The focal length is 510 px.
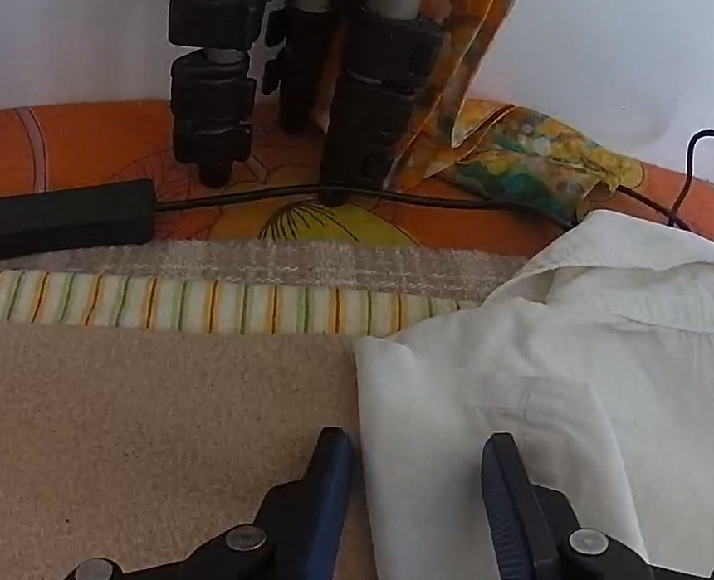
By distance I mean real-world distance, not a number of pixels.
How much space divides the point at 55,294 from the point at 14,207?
4.5 cm

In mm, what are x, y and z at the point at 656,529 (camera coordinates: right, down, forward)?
(80, 65, 110)

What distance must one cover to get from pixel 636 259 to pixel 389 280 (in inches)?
3.53

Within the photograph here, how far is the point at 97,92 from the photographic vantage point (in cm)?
19.8

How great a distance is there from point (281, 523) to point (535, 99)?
210 mm

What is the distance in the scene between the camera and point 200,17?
123 mm

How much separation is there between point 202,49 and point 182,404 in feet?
0.341

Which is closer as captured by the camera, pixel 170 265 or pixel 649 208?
pixel 170 265

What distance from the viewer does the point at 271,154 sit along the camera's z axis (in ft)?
0.631

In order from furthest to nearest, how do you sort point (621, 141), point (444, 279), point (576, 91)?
point (621, 141) → point (576, 91) → point (444, 279)

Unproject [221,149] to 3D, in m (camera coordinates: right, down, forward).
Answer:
(-0.045, -0.046, 0.161)

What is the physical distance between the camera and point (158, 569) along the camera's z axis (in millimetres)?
75

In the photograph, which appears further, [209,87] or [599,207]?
[599,207]

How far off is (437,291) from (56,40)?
18.9cm

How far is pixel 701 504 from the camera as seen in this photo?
115mm

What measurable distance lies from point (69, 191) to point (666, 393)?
0.690 feet

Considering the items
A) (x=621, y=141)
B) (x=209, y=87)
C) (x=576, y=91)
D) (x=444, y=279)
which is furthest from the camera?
(x=621, y=141)

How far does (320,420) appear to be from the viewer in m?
0.128

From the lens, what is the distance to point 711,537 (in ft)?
0.354

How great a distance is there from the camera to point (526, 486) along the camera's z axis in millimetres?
89

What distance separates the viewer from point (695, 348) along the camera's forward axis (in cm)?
15.1

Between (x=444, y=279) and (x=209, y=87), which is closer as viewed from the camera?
(x=209, y=87)

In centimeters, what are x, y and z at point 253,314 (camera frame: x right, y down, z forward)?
(-2.9, 0.7, 14.3)
